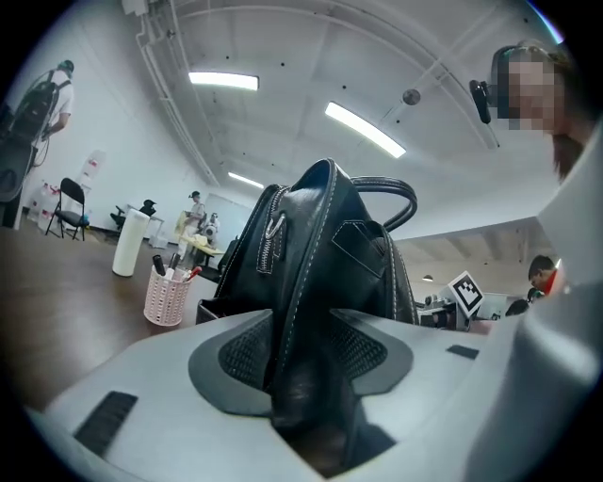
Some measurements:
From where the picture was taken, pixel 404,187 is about 0.13 m away.
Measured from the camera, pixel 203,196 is 4.77 m away.
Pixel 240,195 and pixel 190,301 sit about 5.78 m from each other.
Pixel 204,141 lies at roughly 3.12 m from the camera.
